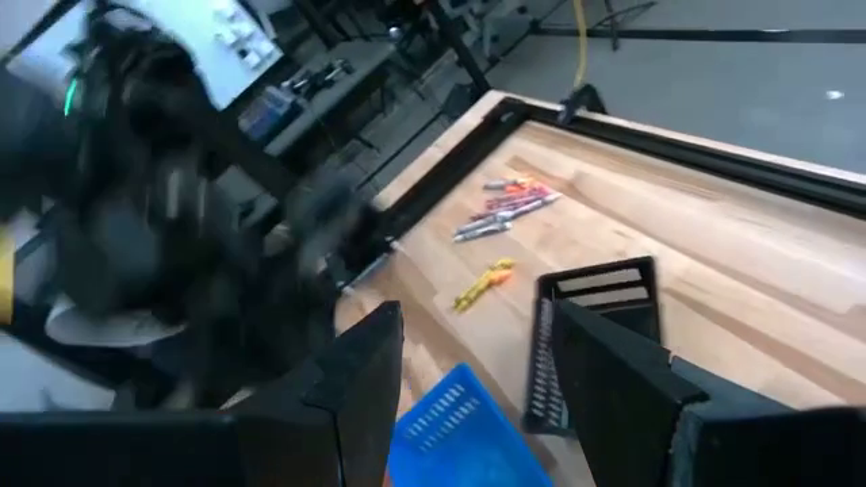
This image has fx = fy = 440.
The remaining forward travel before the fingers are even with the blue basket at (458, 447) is 23.8 centimeters.
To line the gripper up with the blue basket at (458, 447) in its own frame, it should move 0.5 centimeters right and 28.5 centimeters down.
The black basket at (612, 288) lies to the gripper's right.
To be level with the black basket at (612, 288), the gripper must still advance 28.1 centimeters.
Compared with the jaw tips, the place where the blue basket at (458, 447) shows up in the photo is lower.
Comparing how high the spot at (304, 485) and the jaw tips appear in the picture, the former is lower.
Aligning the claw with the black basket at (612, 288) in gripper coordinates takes 15.2 centimeters right and 13.2 centimeters down.
